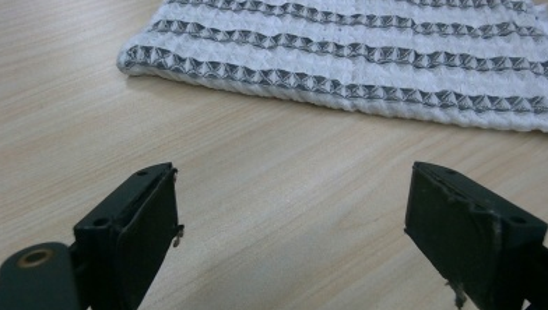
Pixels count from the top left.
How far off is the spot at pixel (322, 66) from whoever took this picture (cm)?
18.5cm
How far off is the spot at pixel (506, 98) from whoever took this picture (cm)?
17.3cm
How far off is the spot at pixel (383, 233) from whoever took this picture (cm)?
13.0cm
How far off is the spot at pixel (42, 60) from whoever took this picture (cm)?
17.2cm
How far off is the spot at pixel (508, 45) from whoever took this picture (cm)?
20.2cm
